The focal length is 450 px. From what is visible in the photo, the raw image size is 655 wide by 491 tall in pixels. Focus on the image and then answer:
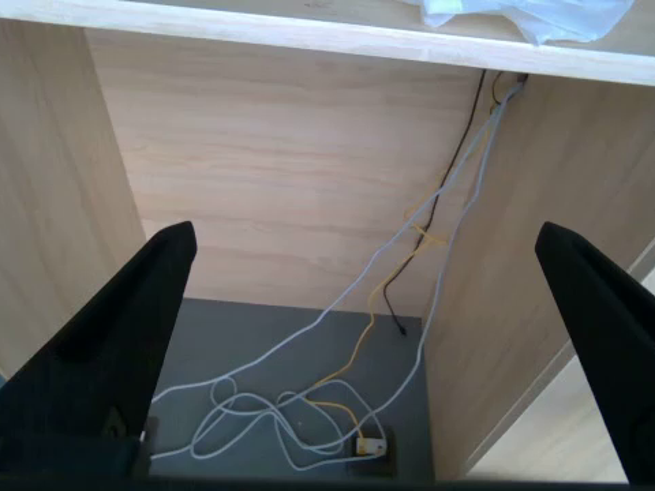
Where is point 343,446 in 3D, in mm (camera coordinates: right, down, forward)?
(39, 496, 1101)

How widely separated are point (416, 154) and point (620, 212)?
50.1 centimetres

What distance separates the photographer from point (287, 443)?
3.612 feet

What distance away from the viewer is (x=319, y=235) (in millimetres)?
1148

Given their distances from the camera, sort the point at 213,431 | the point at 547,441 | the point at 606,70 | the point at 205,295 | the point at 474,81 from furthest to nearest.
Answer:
the point at 205,295 > the point at 213,431 > the point at 474,81 > the point at 547,441 > the point at 606,70

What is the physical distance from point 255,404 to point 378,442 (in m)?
0.324

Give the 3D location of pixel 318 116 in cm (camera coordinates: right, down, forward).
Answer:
(-1.7, -25.9, 92.1)

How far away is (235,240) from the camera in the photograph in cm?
118.0

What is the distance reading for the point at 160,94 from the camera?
910mm

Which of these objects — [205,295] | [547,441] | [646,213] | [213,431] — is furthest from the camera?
[205,295]

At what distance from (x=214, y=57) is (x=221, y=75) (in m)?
0.034

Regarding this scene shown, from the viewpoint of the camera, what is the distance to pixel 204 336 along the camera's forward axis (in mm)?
1275

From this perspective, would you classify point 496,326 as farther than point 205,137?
No

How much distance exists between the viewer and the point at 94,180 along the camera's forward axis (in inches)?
35.94

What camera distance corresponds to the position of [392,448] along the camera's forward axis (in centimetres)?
110.6

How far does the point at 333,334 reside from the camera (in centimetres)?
129.4

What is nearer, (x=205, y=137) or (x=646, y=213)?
(x=646, y=213)

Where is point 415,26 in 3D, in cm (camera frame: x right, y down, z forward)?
(4.8, -12.0, 24.8)

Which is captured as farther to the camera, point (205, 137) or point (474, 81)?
point (205, 137)

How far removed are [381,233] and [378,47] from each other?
89.1 centimetres

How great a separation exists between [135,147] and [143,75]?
17.6cm

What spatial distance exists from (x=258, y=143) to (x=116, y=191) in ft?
1.093

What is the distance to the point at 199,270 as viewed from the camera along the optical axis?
127.9cm
